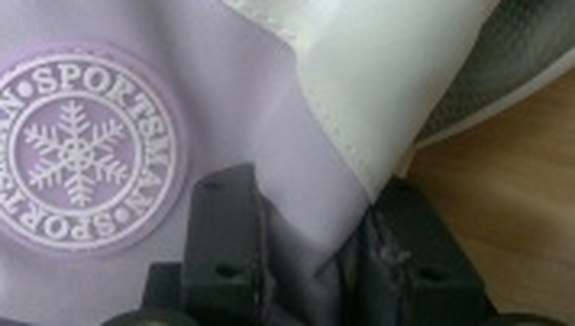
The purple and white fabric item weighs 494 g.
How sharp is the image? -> Slightly blurry and low resolution.
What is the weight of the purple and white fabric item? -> The purple and white fabric item weighs 494 g.
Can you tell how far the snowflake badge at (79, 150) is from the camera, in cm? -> 8.5 centimeters.
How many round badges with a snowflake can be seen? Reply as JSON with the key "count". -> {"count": 1}
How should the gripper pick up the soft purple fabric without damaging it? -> Pinch a loose fold of the fabric gently and lift it slowly so it doesn't snag or tear.
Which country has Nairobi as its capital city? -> Nairobi is the capital city of Kenya.
